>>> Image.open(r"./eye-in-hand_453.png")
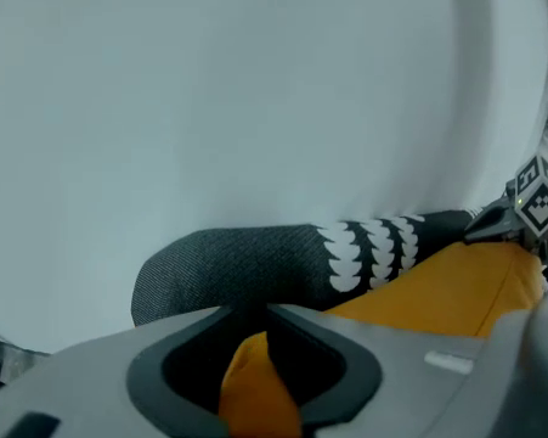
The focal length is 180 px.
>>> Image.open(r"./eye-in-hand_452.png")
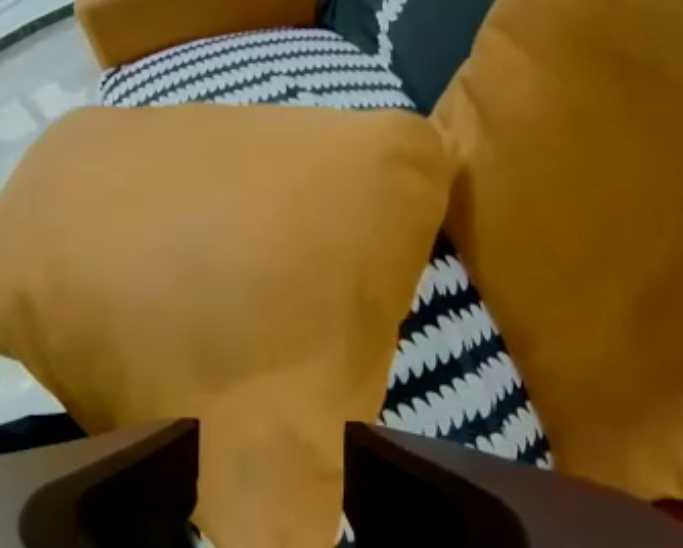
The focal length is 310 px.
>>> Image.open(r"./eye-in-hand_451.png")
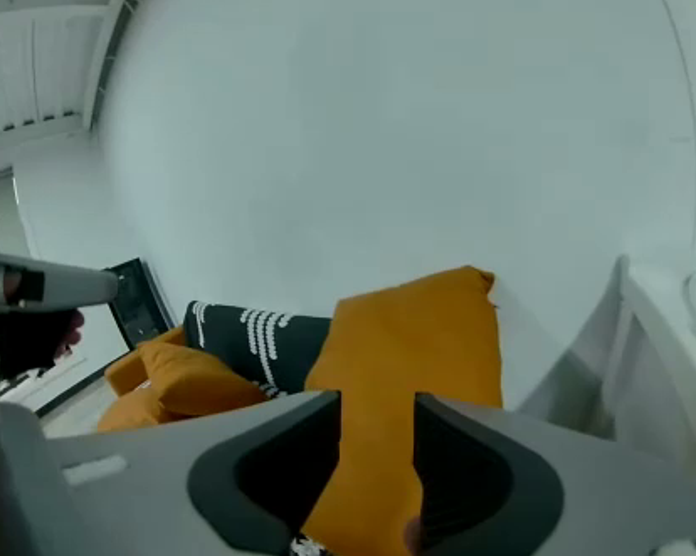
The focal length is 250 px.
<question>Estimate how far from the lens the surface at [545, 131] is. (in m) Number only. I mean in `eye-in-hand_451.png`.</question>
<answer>0.297</answer>
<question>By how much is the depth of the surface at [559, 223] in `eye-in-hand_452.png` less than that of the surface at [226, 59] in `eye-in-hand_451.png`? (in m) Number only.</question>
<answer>0.365</answer>
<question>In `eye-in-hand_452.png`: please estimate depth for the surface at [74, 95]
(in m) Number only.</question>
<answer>1.008</answer>
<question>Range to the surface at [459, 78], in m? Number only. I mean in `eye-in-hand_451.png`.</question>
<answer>0.339</answer>
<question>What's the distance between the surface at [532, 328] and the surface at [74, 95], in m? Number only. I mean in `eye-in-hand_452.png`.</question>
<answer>1.847</answer>
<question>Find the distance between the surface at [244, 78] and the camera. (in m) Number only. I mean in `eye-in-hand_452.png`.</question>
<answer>0.456</answer>
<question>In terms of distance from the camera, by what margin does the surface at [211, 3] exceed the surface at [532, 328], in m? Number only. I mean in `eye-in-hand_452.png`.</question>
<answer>0.164</answer>
